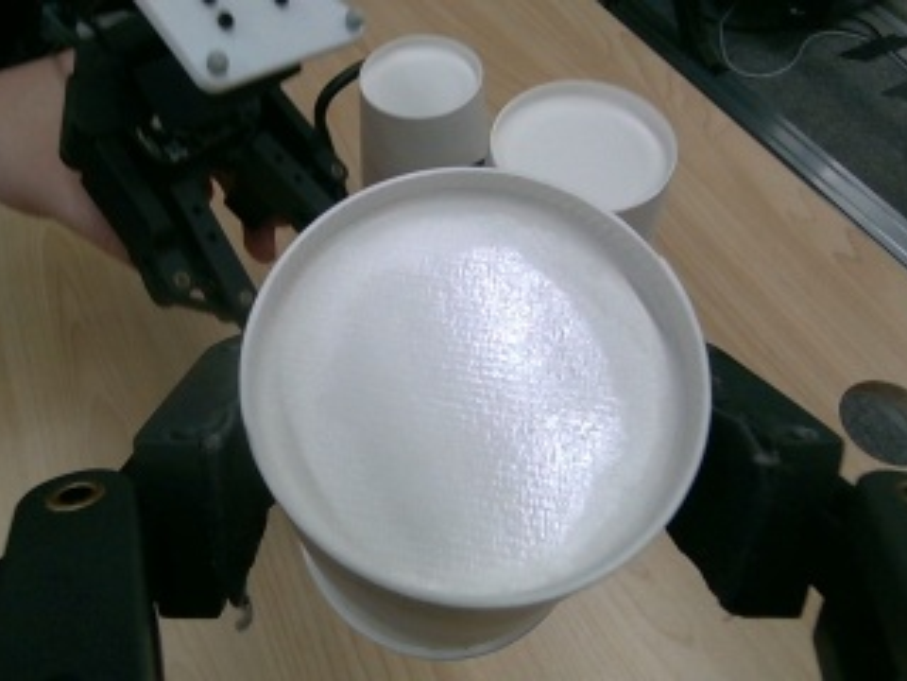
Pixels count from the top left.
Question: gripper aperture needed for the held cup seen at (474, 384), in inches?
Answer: Best guess: 2.2 inches.

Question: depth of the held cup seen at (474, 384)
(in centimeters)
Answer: It's about 7.8 centimeters away.

